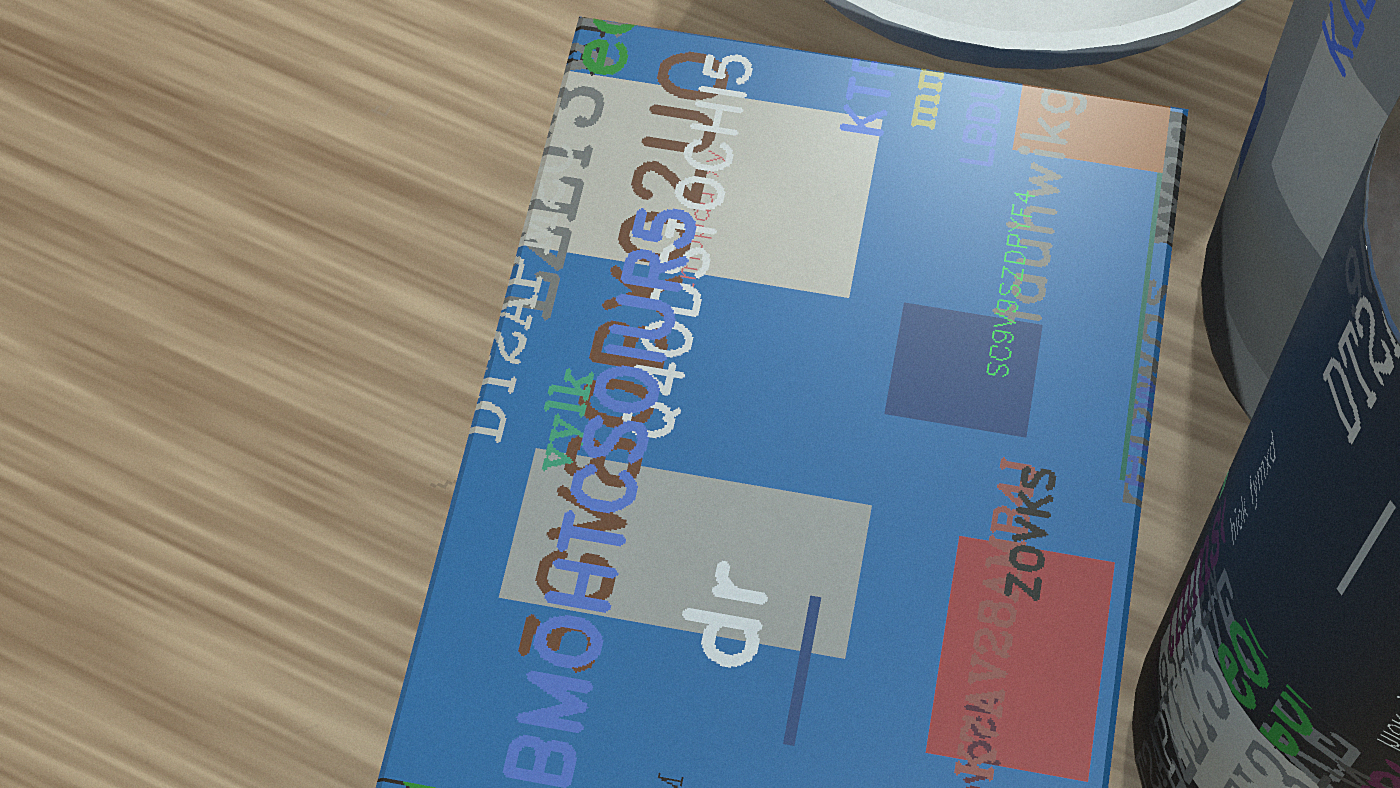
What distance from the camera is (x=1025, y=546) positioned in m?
0.281

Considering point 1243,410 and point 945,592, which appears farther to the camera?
point 1243,410

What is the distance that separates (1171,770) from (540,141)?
0.134 metres

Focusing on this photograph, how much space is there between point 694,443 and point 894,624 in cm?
3.3

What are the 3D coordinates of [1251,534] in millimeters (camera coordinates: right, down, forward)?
(55, 14, 236)

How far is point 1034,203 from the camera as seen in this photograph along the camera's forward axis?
0.994ft

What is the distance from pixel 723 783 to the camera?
0.268m

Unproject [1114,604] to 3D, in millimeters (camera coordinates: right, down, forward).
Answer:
(49, 25, 278)

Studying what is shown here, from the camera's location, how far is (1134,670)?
0.313 m

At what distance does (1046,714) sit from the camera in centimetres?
27.2

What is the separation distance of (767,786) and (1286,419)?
7.9cm

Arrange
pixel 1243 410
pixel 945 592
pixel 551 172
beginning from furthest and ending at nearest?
pixel 1243 410
pixel 551 172
pixel 945 592

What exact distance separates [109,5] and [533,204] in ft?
0.325

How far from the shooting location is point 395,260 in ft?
1.126

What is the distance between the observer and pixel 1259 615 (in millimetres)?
240

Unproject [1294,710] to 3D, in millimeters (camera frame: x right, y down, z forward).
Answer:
(61, 33, 243)

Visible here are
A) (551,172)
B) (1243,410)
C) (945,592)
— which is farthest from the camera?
(1243,410)

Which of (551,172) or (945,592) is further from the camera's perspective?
(551,172)

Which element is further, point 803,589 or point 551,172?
point 551,172

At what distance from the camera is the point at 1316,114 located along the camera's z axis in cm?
27.4

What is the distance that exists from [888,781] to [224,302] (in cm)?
12.9

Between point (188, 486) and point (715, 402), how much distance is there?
82mm

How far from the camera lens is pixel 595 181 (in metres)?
0.305
